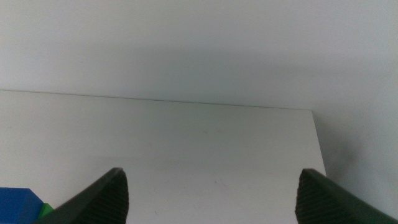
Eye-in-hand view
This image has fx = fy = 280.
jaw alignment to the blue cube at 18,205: Left: 257 millimetres, down: 187 millimetres
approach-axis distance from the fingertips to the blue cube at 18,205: 220 millimetres
